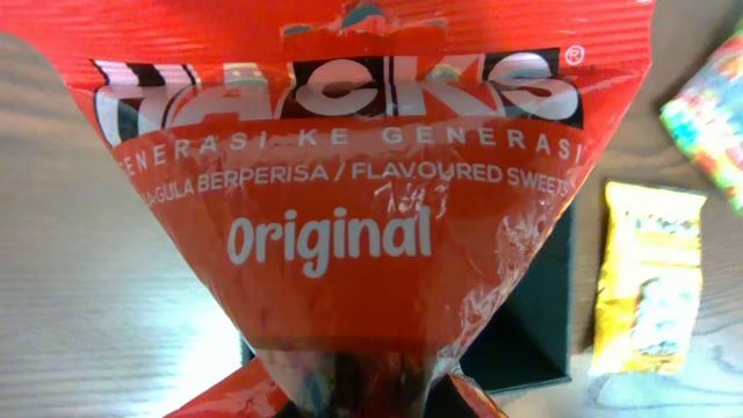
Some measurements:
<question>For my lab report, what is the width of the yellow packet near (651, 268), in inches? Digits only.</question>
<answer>3.7</answer>
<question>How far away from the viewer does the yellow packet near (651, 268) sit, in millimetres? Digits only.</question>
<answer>310</answer>
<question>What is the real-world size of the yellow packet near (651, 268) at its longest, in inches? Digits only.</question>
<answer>6.3</answer>
